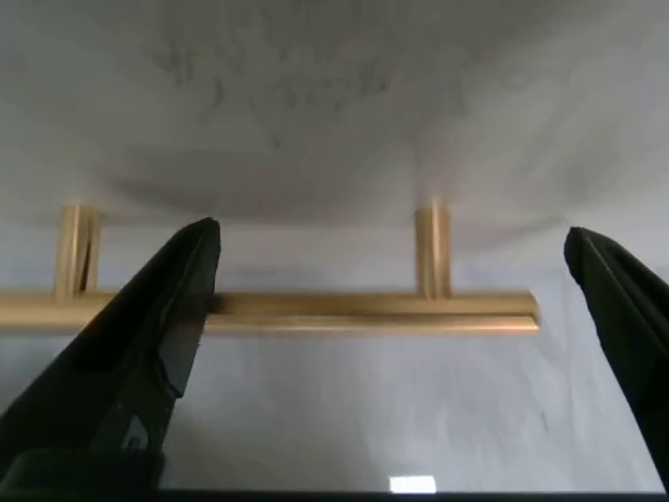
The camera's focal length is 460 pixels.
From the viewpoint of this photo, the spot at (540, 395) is 0.489 metres away.
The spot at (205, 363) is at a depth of 0.490 metres.
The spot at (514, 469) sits 0.484 metres from the camera.
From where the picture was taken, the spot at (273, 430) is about 0.487 metres away.
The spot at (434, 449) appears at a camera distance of 0.485 metres.
